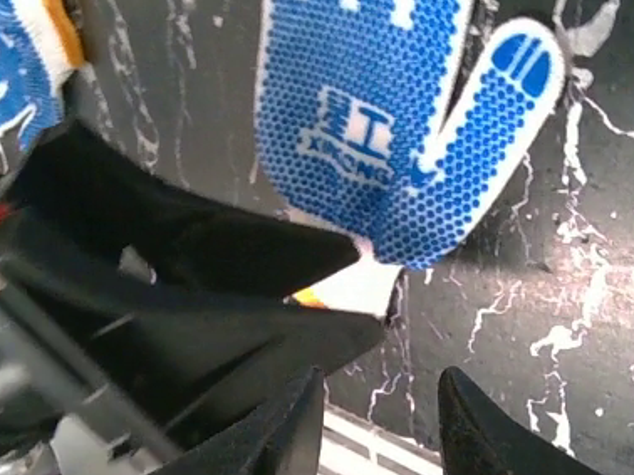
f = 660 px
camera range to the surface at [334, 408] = 35.1 centimetres
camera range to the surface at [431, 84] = 24.0 centimetres
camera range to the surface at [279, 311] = 21.4 centimetres
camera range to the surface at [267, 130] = 30.7 centimetres
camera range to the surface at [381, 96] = 25.9 centimetres
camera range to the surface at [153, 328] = 20.4 centimetres
